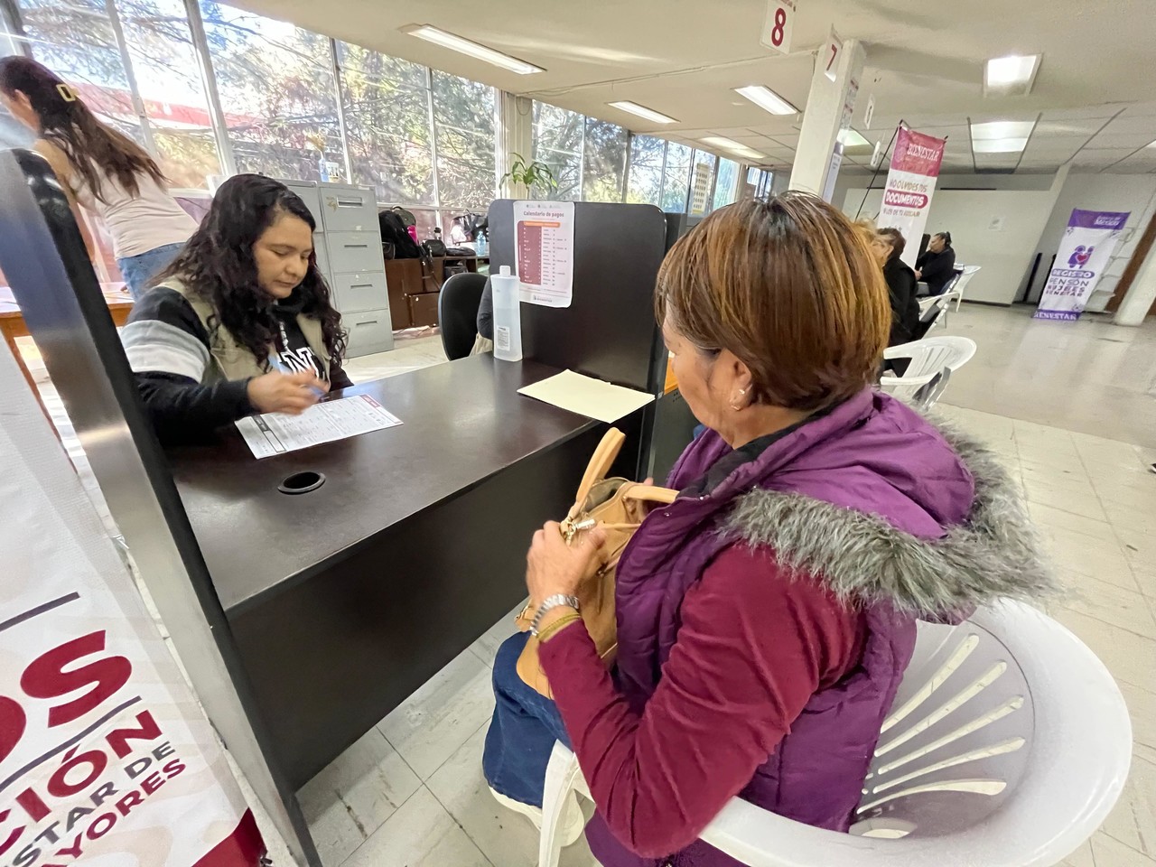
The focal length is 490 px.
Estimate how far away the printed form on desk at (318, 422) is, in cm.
111.7
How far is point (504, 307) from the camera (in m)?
1.60
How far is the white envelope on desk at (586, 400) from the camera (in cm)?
137.4
